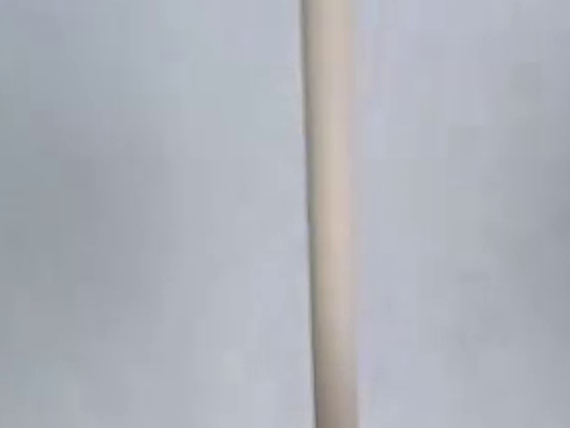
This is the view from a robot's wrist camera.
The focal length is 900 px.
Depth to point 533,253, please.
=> 21.4 cm.
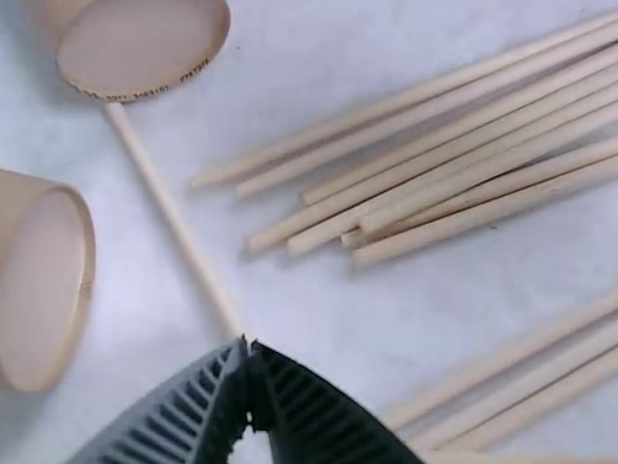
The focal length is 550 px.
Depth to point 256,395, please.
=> 11.3 cm.
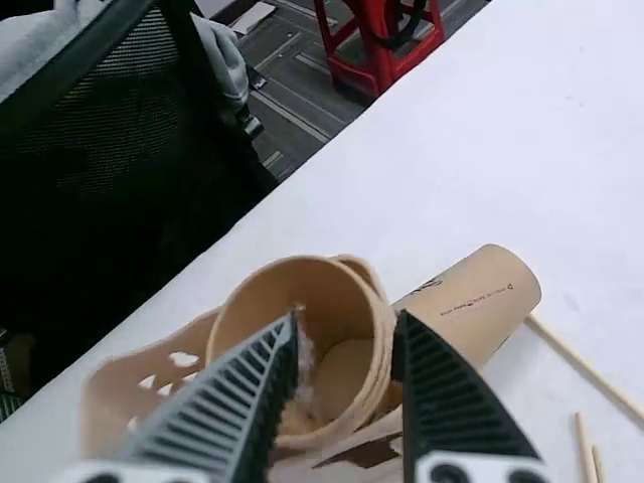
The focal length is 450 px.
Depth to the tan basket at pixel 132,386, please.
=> 22.9 cm.
